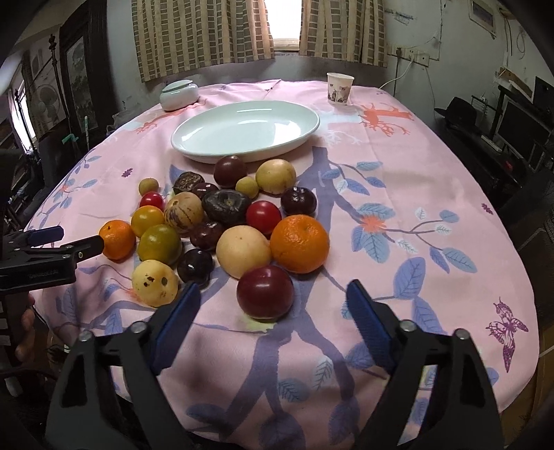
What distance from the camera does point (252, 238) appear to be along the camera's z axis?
16.3 cm

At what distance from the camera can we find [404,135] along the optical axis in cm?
32.8

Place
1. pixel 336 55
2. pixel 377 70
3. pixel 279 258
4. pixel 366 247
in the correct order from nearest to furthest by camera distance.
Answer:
1. pixel 279 258
2. pixel 366 247
3. pixel 336 55
4. pixel 377 70

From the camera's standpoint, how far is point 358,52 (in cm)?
73.2

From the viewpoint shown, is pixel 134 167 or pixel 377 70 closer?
pixel 134 167

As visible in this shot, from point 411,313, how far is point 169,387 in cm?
17.6

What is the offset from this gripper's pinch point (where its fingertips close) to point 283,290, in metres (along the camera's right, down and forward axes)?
(0.005, 0.005, 0.003)

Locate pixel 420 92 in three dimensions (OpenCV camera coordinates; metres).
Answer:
(0.884, -0.806, 0.866)

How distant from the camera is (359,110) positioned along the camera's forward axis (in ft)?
1.40

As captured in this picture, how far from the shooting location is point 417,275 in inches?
5.89

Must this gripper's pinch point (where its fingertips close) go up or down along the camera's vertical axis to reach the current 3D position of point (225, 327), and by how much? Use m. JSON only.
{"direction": "down", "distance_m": 0.035}

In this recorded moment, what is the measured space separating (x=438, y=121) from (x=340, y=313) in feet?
4.88

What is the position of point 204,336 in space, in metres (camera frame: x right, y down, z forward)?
(-0.044, 0.070, 0.117)

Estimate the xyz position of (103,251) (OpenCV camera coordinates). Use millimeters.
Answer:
(-177, 26, 168)

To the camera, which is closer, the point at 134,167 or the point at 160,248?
the point at 160,248

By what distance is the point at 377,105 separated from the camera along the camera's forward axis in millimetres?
455

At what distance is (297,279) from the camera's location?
168 millimetres

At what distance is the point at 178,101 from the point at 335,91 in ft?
1.56

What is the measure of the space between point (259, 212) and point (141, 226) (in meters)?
0.12

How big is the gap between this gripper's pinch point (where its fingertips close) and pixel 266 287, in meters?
0.006

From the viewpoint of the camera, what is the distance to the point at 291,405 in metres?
0.09

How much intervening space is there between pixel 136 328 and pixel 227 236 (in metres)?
0.11

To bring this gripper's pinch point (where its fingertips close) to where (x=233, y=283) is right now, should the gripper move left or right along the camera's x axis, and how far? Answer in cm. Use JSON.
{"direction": "left", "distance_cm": 3.4}

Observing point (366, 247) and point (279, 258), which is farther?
point (366, 247)

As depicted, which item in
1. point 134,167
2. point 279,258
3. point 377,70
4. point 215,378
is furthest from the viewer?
point 377,70

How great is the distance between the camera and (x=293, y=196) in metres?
0.20

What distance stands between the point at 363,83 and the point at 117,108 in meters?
1.84
